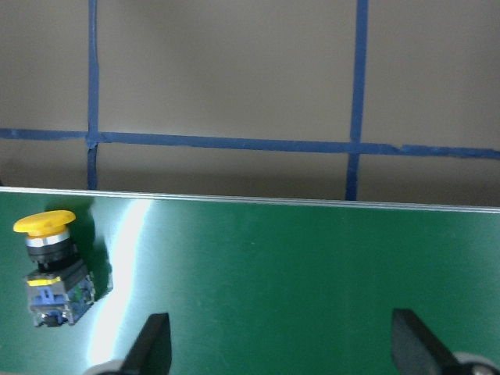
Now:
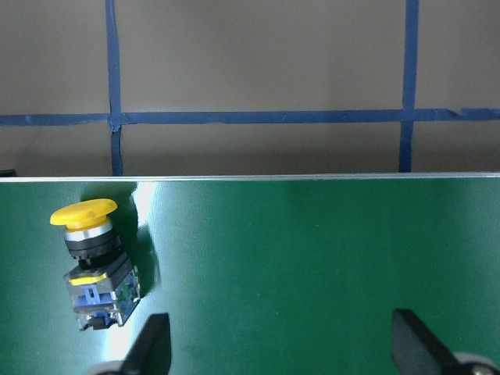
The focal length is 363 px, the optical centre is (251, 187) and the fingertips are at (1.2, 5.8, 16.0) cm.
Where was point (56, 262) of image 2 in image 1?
[16, 265]
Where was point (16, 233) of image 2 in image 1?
out of view
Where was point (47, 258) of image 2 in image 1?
[8, 261]
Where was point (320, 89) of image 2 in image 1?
[277, 121]
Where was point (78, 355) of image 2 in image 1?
[35, 349]
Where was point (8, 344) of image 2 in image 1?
out of view
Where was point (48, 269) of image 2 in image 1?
[8, 271]
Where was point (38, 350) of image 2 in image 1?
out of view
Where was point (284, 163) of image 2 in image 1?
[241, 185]
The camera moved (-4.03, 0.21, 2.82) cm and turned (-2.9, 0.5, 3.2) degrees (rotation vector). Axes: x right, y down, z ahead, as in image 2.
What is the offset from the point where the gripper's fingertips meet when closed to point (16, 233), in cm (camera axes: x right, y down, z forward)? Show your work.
Match in image 1: out of view, so can't triangulate
Depth by eye ≈ 25.5 cm
Right of the camera = (x - centre x) × depth / focal length = (16 - 251) × 25.5 / 363 = -16.5 cm
Down from the camera = (y - centre y) × depth / focal length = (233 - 187) × 25.5 / 363 = 3.2 cm
From the fingertips = (right, down, depth) - fingertips = (-16.5, 3.2, 25.5) - (1.2, 5.8, 16.0) = (-17.7, -2.6, 9.5) cm
Between the fingers? no
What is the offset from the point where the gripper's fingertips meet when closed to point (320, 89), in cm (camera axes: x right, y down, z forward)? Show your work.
Match in image 1: (277, 121)
Lens distortion: small
Without the rotation = (277, 121) rotated by (2.9, -0.5, -3.2) degrees = (270, 101)
Parallax in x = 270 - 320 = -50 px
Pixels from centre = 270 - 251 = 19 px
Depth = (focal length × move right - pixels from centre × move ahead) / parallax = (363 × (-4.03) - 19 × 2.82) / (-50) = (-1462.89 - 53.58) / (-50) = -1516.47 / (-50) = 30.3 cm
Right of the camera = (x - centre x) × depth / focal length = (320 - 251) × 30.3 / 363 = 5.8 cm
Down from the camera = (y - centre y) × depth / focal length = (89 - 187) × 30.3 / 363 = -8.2 cm
From the fingertips = (right, down, depth) - fingertips = (5.8, -8.2, 30.3) - (1.2, 5.8, 16.0) = (4.6, -14.0, 14.3) cm
Between the fingers? no
